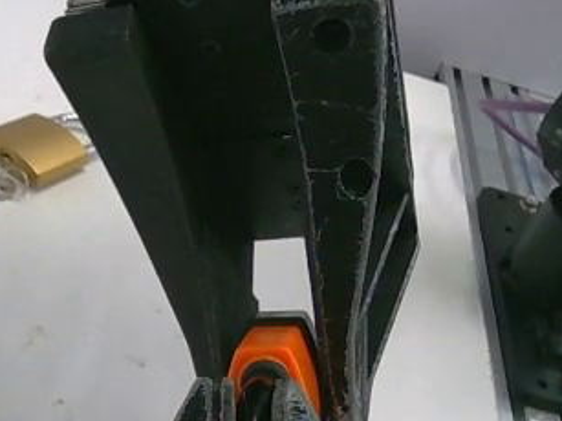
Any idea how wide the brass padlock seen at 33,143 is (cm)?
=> 4.9
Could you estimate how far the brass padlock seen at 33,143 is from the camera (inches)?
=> 16.0
